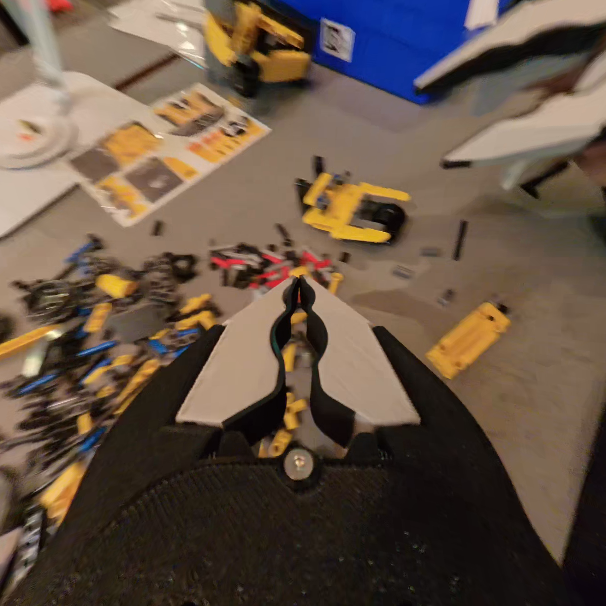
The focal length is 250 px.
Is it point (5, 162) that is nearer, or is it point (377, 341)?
point (377, 341)

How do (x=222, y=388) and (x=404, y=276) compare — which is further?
(x=404, y=276)

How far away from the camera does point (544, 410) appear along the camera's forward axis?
0.187 metres

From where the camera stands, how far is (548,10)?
0.134 metres

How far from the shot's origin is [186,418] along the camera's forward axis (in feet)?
0.211

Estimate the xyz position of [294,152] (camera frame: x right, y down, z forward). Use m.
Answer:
(-0.009, -0.168, 0.284)

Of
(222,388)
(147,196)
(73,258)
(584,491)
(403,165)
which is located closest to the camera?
(222,388)

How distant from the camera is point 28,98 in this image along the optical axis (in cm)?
30.0

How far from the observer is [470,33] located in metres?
0.291

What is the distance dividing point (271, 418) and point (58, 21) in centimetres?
300.7

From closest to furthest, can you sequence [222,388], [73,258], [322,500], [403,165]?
[322,500] → [222,388] → [73,258] → [403,165]

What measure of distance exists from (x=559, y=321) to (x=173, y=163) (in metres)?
0.394

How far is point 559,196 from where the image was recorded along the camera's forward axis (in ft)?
0.874

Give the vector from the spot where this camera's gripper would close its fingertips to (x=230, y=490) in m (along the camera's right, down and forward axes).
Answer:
(-0.014, 0.050, -0.105)

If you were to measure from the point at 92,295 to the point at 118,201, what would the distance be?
104mm

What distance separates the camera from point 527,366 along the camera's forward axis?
0.655 feet

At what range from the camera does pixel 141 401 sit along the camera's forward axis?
68mm

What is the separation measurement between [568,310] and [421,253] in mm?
129

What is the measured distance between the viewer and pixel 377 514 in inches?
1.78

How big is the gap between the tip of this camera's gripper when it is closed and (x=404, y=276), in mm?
118

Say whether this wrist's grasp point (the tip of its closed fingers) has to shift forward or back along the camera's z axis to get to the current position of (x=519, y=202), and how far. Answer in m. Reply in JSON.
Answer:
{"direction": "forward", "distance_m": 0.110}

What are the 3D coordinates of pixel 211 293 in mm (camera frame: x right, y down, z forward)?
(-78, -8, 217)

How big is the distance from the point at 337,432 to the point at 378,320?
0.488 ft

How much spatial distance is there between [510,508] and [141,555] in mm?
66

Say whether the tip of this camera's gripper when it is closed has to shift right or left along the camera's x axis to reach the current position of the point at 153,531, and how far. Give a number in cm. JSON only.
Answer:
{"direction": "left", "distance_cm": 2.5}

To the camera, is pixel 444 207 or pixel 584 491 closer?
pixel 584 491

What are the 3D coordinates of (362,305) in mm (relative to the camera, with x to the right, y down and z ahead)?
(50, 2, 217)
